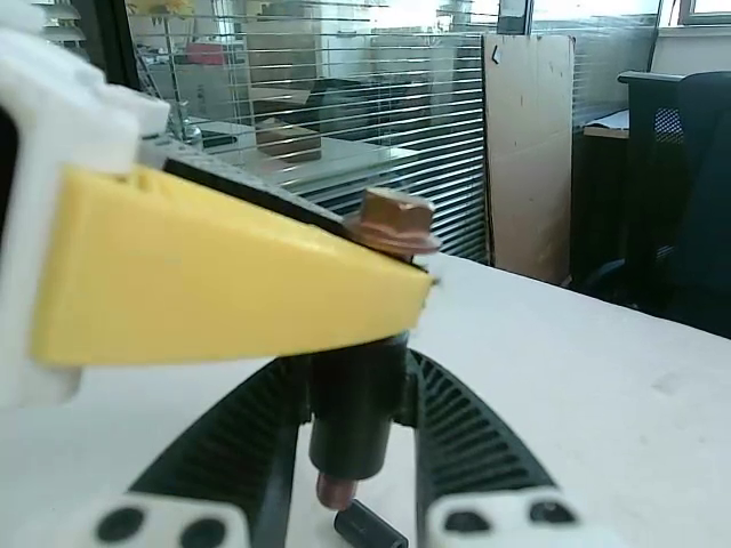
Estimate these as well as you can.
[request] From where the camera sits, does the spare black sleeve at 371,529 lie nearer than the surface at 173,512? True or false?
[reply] false
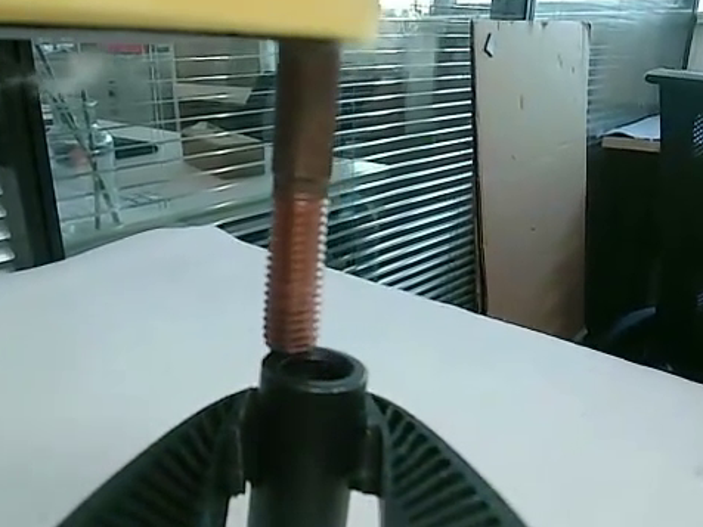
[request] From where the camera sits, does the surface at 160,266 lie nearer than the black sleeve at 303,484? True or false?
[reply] false
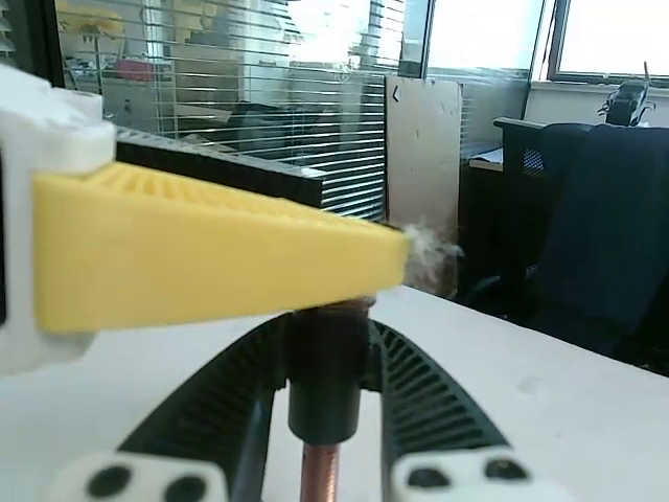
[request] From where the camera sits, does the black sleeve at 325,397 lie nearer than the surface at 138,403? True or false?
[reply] true
